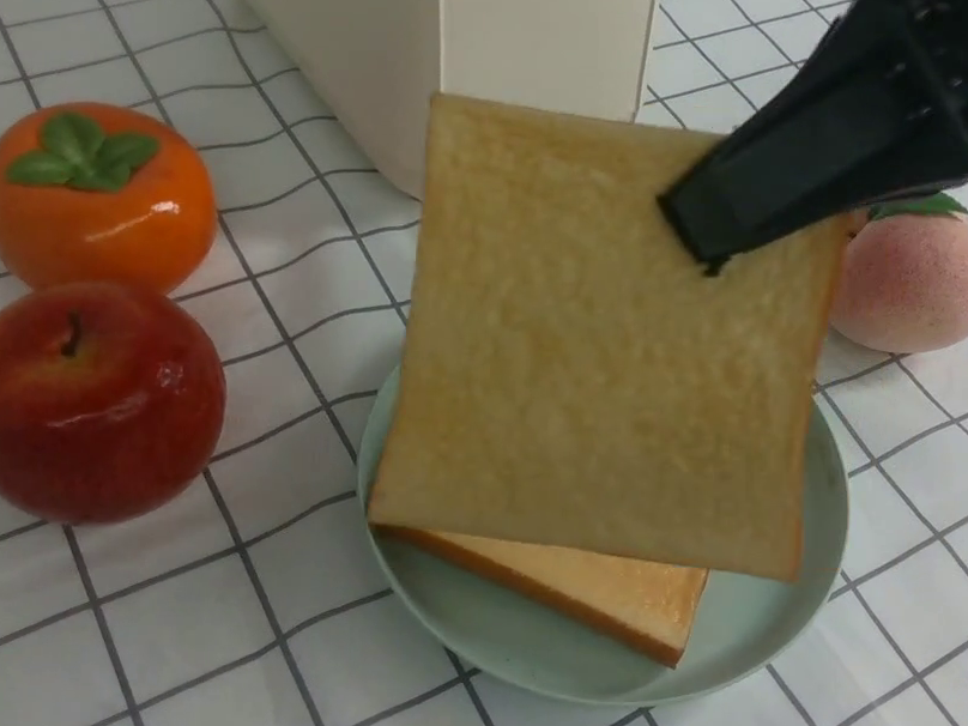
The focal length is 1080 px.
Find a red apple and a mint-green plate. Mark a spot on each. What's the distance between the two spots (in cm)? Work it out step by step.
Red apple: at (90, 380), depth ≈ 32.7 cm
Mint-green plate: at (516, 637), depth ≈ 36.3 cm
Offset across the image ≈ 15.2 cm
Depth offset = 36.3 − 32.7 = 3.6 cm
Total distance = √(offset across the image² + depth offset²) = √(15.2² + 3.6²) = 15.6 cm
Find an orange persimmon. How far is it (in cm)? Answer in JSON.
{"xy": [95, 198], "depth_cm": 38.8}
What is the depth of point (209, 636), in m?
0.351
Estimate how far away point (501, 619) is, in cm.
36.5
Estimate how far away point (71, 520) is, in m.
0.343
